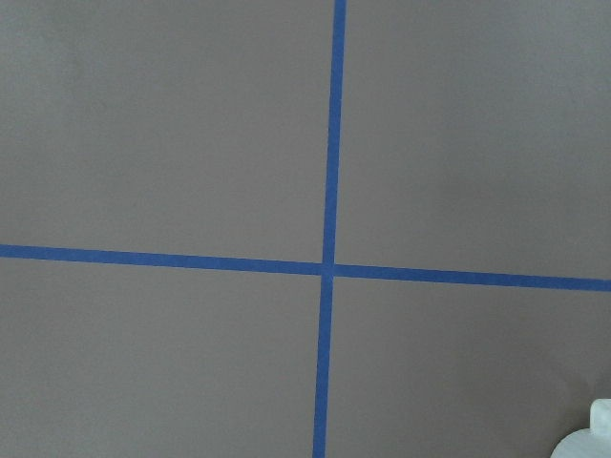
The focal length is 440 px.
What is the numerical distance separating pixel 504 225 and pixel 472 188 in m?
0.04

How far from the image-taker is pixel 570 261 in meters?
0.37

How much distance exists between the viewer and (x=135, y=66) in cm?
35.9

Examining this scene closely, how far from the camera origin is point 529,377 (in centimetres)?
36.2

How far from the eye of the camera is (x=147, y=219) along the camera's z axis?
1.160 feet

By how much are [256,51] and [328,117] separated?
8.1 cm

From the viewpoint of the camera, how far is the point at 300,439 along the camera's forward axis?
35.0cm

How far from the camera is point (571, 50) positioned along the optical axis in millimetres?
378

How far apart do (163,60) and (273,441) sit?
0.32m

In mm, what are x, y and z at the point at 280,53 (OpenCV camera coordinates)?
(-21, -146, 365)

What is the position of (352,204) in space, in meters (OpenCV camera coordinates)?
(0.038, -0.022, 0.362)

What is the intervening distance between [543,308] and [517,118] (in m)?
0.16

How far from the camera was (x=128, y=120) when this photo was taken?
0.36 metres

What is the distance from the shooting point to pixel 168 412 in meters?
0.35

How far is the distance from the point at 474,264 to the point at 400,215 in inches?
2.89

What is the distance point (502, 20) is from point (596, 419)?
1.097ft

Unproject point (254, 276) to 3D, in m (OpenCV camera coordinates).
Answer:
(-0.041, 0.036, 0.355)

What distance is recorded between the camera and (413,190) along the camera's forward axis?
0.36 meters
